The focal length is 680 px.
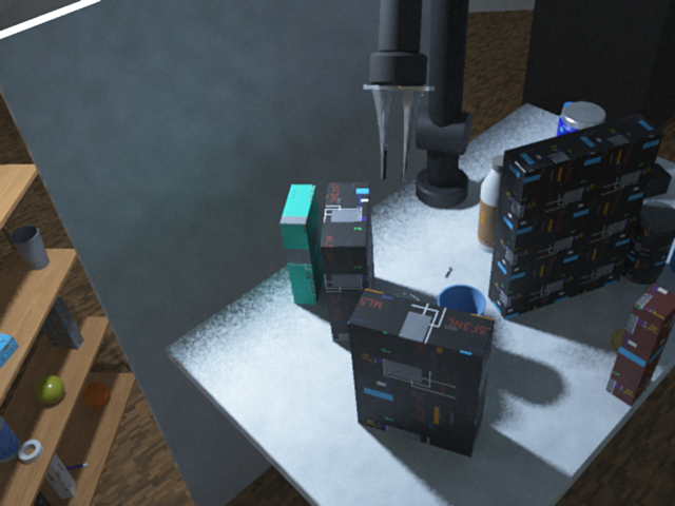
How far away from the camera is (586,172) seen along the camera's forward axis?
35.84 inches

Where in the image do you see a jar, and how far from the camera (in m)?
(650,244), 1.036 m

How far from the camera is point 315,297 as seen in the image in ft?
3.646

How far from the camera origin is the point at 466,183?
1272 millimetres

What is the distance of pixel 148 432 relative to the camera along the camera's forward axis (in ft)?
6.816

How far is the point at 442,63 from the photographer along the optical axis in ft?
3.605

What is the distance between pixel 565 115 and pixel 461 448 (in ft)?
2.257

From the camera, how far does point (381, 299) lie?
0.829m

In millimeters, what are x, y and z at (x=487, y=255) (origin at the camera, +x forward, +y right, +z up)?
(1177, 261, -5)

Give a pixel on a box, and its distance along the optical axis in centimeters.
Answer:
[642, 344], 86.1 centimeters

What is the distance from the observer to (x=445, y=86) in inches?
44.28

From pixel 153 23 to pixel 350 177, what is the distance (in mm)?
641

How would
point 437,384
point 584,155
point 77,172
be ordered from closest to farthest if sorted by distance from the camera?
point 437,384 → point 584,155 → point 77,172

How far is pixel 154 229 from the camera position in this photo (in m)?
1.246

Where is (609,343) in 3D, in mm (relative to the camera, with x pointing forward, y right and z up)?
(1022, 410, -136)

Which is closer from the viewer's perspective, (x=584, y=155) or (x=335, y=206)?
(x=584, y=155)

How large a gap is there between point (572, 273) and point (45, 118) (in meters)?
0.831

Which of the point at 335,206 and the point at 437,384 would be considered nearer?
the point at 437,384

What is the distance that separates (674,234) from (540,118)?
52.0cm
